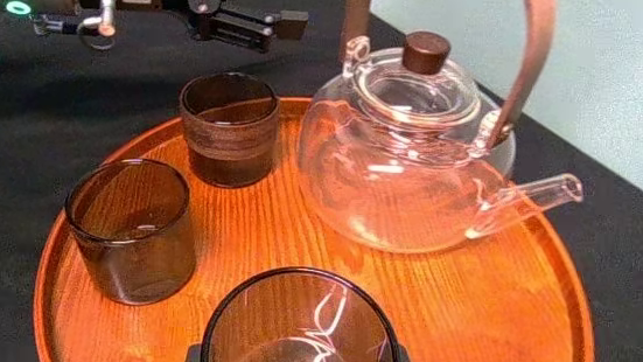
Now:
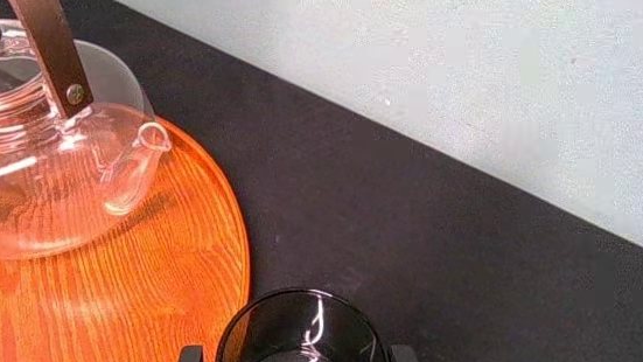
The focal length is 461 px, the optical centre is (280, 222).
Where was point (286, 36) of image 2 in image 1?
[613, 116]
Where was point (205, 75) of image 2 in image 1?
hidden
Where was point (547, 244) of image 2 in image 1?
out of view
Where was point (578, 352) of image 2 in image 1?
out of view
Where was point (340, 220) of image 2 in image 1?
out of view
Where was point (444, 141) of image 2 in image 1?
out of view
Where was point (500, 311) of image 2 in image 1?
out of view
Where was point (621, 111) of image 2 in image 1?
out of view
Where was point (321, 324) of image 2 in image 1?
out of view
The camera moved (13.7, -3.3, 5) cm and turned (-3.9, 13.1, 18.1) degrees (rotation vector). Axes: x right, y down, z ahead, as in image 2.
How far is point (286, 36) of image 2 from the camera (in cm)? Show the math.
In image 1: (613, 116)
Lens distortion: small
With the camera's turn undone = (613, 116) rotated by (3.9, -13.1, -18.1) degrees = (433, 23)
Disparity in x = 433 - 286 = 147 px
Pixels from centre = 433 - 280 = 153 px
Depth = (focal length * move right - pixels from centre * move ahead) / disparity = (461 * 13.7 - 153 * 5) / 147 = (6315.7 - 765) / 147 = 5550.7 / 147 = 37.8 cm
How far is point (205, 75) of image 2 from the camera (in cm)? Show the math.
In image 1: hidden, so can't triangulate
Depth ~ 40.5 cm
